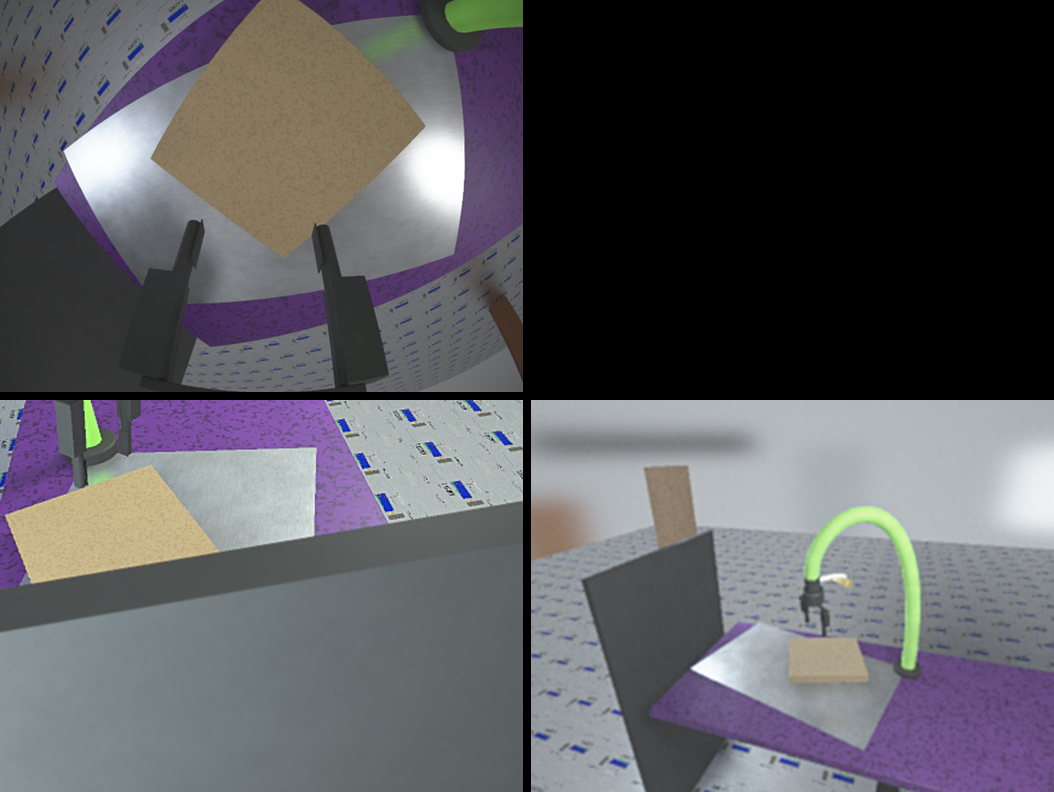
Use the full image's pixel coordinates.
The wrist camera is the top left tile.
**the depth at the surface at column 54, row 250? Give it in millimeters.**
363 millimeters

**the depth at the surface at column 329, row 375? Give it in millimeters.**
1844 millimeters

**the depth at the box at pixel column 285, row 125? Give it in millimeters.**
237 millimeters

